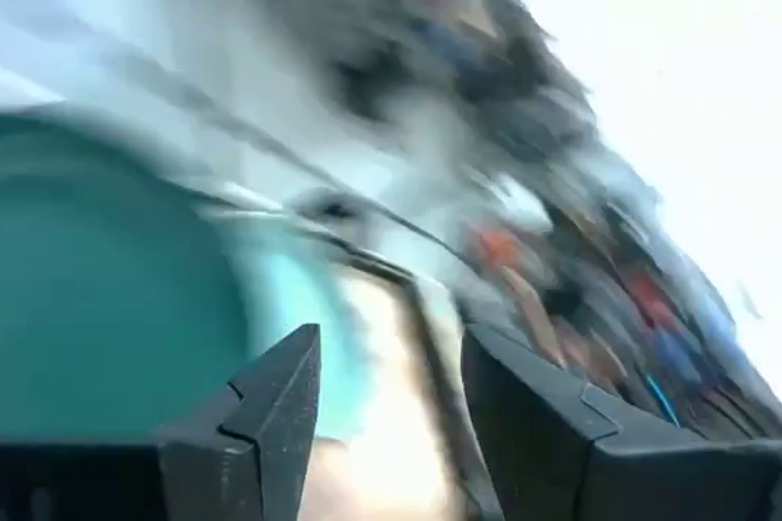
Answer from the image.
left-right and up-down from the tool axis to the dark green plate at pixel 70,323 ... 16.7 cm to the left, 6.3 cm down
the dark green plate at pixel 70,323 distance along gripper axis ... 13.2 cm
